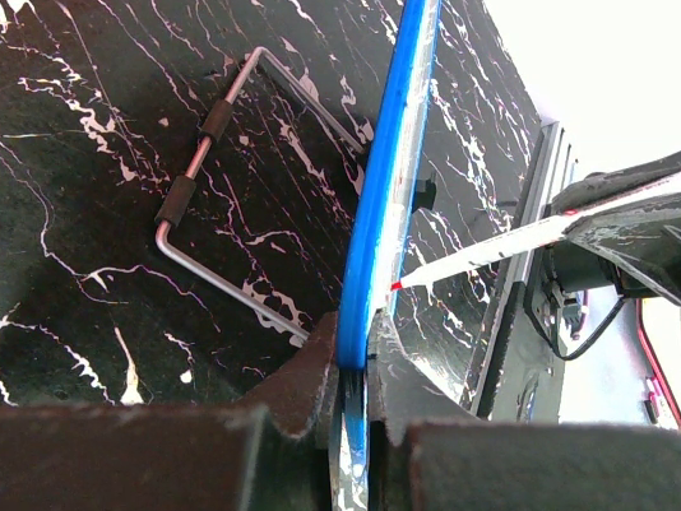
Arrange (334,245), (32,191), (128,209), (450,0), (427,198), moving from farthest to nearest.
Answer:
(450,0)
(427,198)
(334,245)
(128,209)
(32,191)

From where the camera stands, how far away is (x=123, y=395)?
204mm

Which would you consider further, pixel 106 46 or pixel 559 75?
pixel 559 75

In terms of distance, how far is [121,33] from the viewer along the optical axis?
24.4 cm

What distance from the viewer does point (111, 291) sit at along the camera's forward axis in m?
0.211

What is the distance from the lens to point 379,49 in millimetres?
421

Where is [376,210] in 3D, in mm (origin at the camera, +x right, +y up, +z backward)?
(8, 9, -106)

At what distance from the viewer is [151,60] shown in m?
0.253

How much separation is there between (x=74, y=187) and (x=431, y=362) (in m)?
0.266

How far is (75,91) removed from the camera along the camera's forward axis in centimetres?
22.1

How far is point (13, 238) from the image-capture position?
0.190m

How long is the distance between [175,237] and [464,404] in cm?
26.9

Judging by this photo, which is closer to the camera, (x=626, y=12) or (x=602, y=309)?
(x=626, y=12)

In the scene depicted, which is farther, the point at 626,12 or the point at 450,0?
the point at 626,12

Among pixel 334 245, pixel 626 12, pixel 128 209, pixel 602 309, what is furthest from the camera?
pixel 602 309

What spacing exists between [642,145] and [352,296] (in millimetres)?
823

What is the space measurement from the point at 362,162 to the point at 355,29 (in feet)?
0.393

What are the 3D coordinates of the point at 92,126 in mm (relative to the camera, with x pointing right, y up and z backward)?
(-110, 57, -223)

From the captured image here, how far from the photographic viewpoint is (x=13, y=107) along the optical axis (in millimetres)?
201

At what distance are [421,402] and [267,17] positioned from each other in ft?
1.002

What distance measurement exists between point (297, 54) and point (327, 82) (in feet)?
0.094

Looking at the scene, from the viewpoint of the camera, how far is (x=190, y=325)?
23.3cm

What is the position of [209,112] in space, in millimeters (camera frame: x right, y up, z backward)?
(-70, 77, -271)
